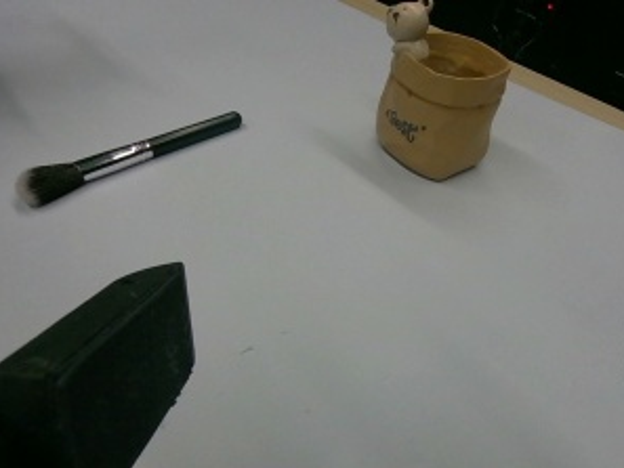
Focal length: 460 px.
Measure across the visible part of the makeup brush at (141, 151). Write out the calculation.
True size ~ 14.9 cm
Opposite edges: (20, 192), (241, 118)
Apparent size = sqrt((241 - 20)**2 + (192 - 118)**2) = 233 px
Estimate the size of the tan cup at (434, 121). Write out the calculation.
True size ~ 10.2 cm
Opposite edges: (419, 173), (459, 36)
Apparent size = sqrt((459 - 419)**2 + (173 - 36)**2) = 143 px
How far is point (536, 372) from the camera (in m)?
0.220
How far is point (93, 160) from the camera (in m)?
0.285
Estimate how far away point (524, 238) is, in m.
0.290
